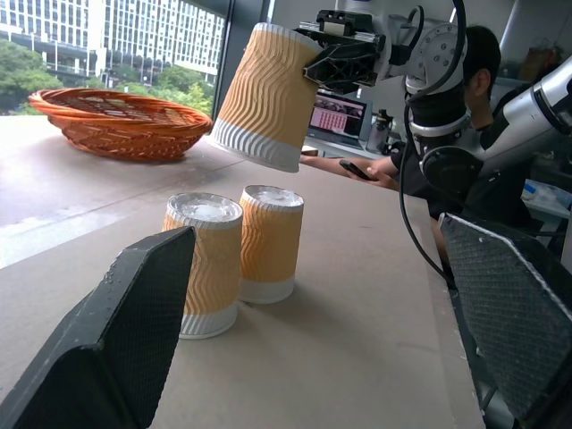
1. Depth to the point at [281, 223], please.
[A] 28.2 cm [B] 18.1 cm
[A]
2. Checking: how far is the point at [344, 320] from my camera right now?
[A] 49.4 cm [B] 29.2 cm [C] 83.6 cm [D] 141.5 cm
[B]
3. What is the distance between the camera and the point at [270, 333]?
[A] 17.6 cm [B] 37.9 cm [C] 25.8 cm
[C]
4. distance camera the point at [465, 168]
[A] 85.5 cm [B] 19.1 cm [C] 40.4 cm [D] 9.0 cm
[C]
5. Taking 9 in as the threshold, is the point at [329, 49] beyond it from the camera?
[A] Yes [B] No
[A]
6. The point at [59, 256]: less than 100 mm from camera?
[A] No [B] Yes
[A]
